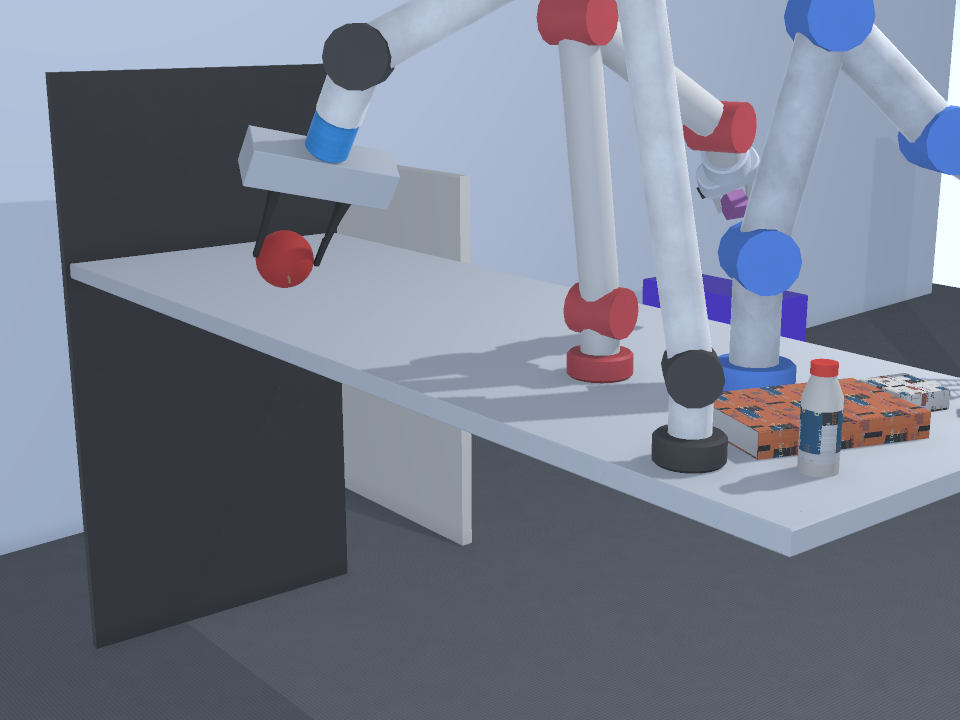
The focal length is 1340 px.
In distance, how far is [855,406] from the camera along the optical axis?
5.266ft

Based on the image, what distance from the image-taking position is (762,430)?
151.5cm

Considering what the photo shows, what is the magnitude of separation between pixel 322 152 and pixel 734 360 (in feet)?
2.26

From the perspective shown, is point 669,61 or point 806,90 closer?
point 669,61

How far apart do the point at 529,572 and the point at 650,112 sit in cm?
207.8

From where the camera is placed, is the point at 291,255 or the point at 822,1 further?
the point at 822,1

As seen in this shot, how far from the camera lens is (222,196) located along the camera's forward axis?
289.8cm

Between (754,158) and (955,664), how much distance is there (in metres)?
1.42

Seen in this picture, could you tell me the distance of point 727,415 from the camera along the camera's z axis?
1.58m

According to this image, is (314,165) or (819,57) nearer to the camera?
(314,165)

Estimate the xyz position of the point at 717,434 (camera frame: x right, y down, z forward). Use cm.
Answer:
(26.6, 8.4, 149.7)

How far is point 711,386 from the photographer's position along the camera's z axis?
145.2 centimetres

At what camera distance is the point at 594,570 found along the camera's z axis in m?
3.33

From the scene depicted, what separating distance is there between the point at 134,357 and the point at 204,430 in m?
0.25

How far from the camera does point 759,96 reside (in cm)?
530.3

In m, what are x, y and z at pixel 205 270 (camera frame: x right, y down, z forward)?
(-0.543, -0.177, 2.641)

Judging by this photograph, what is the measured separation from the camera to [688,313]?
4.738ft
